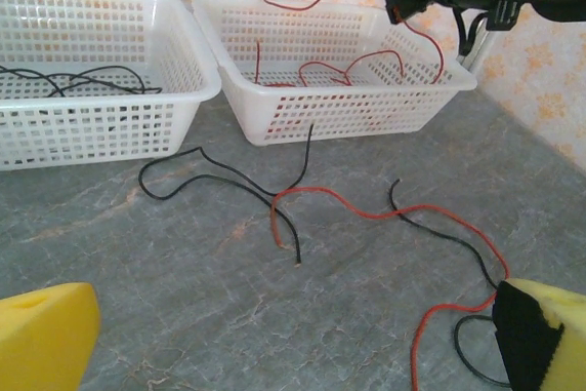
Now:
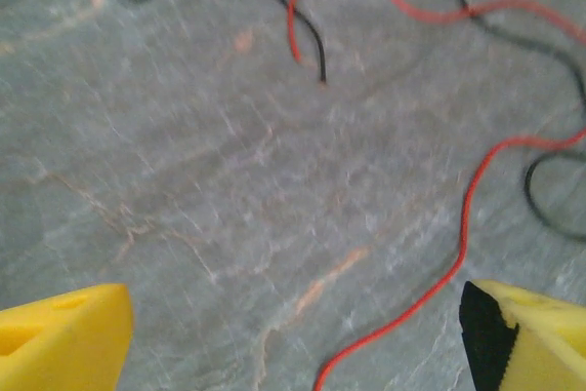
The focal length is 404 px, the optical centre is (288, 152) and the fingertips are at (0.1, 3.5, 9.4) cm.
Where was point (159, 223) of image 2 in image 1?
[174, 375]
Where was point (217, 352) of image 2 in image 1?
out of view
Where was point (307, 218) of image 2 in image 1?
[292, 369]
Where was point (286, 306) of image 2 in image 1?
out of view
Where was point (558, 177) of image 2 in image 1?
[478, 335]
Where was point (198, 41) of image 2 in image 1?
[205, 230]
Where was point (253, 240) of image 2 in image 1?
[250, 389]
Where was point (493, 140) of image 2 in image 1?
[426, 305]
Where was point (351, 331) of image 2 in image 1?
out of view
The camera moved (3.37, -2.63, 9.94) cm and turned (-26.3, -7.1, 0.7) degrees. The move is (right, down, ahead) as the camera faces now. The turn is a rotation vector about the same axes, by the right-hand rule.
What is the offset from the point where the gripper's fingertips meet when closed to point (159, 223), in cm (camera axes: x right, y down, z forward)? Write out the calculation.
Match in image 1: (174, 375)
Lens distortion: small
Corrected for the turn = (174, 375) rotated by (26.3, 7.1, -0.7) degrees = (239, 169)
Parallax in x = 239 − 159 = 80 px
Pixels from centre = 239 − 288 = -49 px
Depth = (focal length × move right − pixels from centre × move ahead) ÷ parallax = (404 × 3.37 − (-49) × 9.94) ÷ 80 = (1361.48 − (-487.06)) ÷ 80 = 1848.54 ÷ 80 = 23.1 cm
Right of the camera = (x − centre x) × depth ÷ focal length = (159 − 288) × 23.1 ÷ 404 = -7.4 cm
Down from the camera = (y − centre y) × depth ÷ focal length = (223 − 152) × 23.1 ÷ 404 = 4.1 cm
Offset = (right, down, depth) − fingertips = (-7.4, 4.1, 23.1) − (0.1, 3.5, 9.4) = (-7.5, 0.6, 13.7) cm
Between the fingers? no
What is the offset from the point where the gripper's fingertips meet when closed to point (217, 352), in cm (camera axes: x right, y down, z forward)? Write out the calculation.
Match in image 1: out of view, so can't triangulate
Estimated depth ≈ 21.0 cm
Right of the camera = (x − centre x) × depth ÷ focal length = (217 − 288) × 21.0 ÷ 404 = -3.7 cm
Down from the camera = (y − centre y) × depth ÷ focal length = (352 − 152) × 21.0 ÷ 404 = 10.4 cm
Offset = (right, down, depth) − fingertips = (-3.7, 10.4, 21.0) − (0.1, 3.5, 9.4) = (-3.8, 6.9, 11.6) cm
Between the fingers? no
